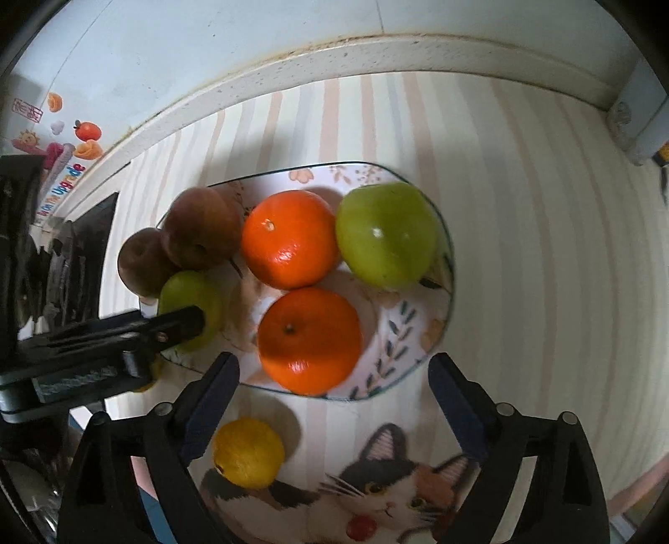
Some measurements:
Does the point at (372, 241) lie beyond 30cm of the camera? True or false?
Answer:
false
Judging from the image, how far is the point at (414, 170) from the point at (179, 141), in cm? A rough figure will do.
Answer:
About 31cm.
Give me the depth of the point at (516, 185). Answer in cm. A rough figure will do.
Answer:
Depth: 16cm.
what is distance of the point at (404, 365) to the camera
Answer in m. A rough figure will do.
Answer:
I'd estimate 0.14m.
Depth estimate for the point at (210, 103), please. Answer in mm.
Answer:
I'd estimate 239mm.
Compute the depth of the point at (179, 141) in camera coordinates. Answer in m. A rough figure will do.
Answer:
It's about 0.27m away.
